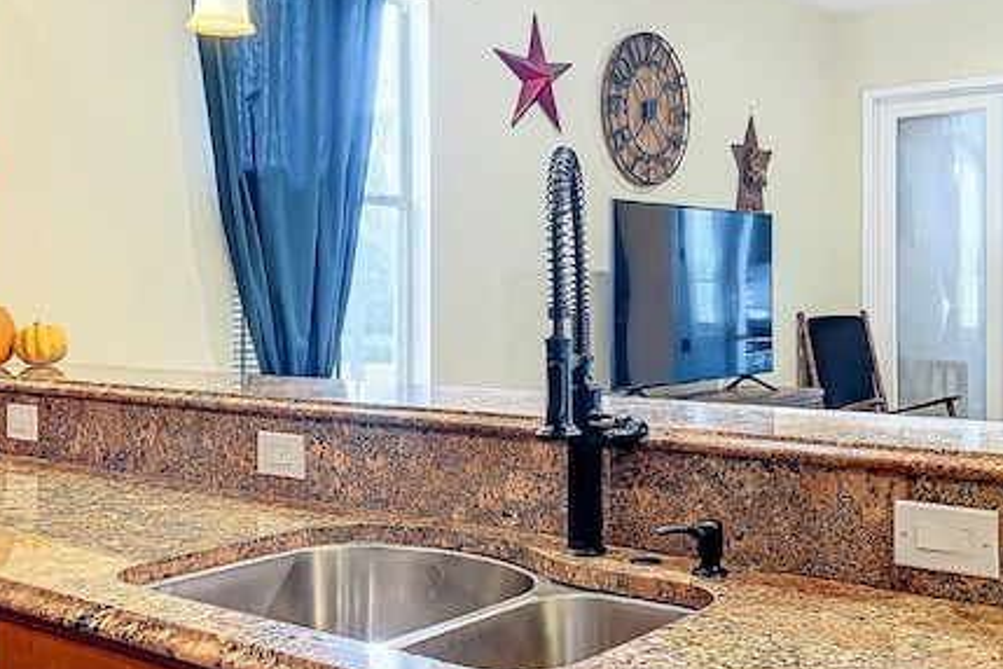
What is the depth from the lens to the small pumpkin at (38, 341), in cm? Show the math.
Edges: (14, 344), (68, 344)
True span across the line of sight ≈ 12.4 cm
Span in the image = 68 − 14 = 54 px
Focal length ≈ 1110 px
Distance = focal length × true span / span in the image = 1110 × 12.4 / 54 = 254.9 cm
